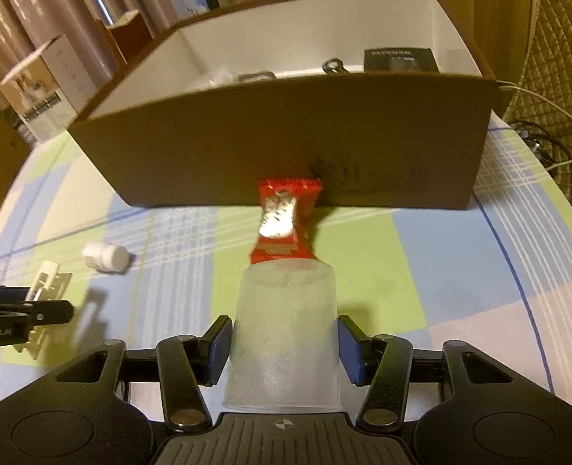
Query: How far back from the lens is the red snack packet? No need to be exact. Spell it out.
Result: Twenty-three centimetres.
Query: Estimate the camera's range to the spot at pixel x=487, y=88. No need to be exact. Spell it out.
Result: Fourteen centimetres.
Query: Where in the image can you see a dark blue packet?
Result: Can't see any dark blue packet.
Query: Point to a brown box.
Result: x=284, y=137
